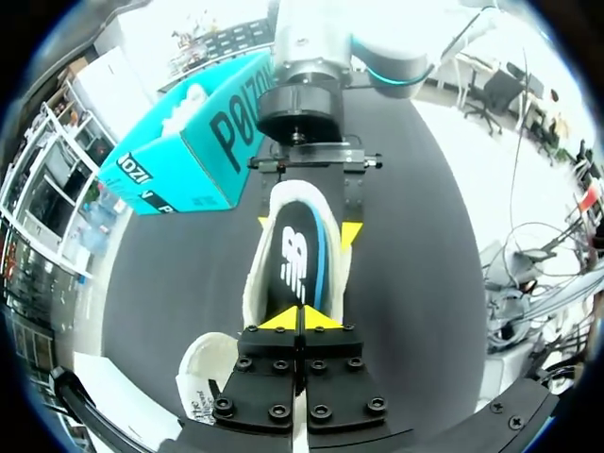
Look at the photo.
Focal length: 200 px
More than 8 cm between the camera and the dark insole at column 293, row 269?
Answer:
Yes.
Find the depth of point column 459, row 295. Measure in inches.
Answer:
Around 7.4 in.
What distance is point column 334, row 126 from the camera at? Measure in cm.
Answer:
14.3 cm, roughly.
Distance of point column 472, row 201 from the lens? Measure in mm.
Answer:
Looks like 1045 mm.
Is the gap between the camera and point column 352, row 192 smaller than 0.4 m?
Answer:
Yes.
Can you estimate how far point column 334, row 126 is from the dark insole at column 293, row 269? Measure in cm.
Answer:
My estimate is 11.4 cm.
